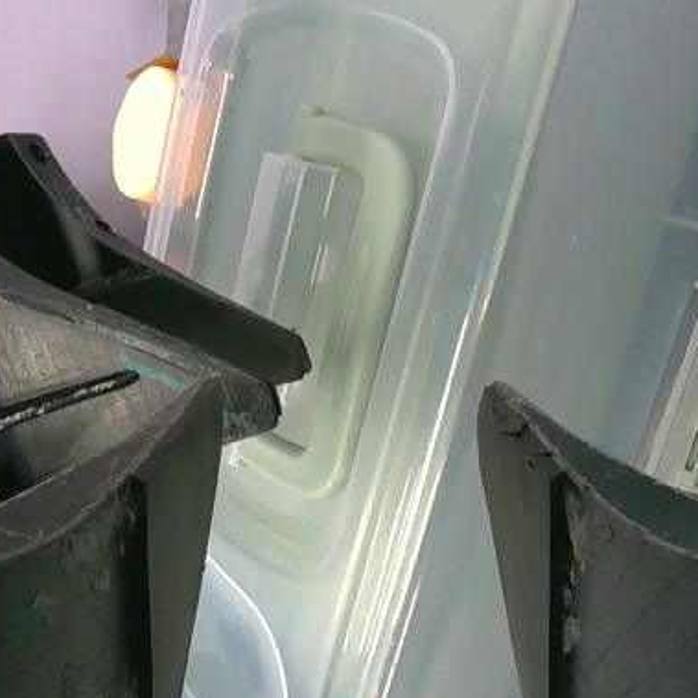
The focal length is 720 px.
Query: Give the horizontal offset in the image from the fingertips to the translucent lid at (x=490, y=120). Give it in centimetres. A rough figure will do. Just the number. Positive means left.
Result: -4
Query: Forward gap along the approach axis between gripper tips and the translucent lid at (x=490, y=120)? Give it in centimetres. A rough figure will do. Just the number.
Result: 9
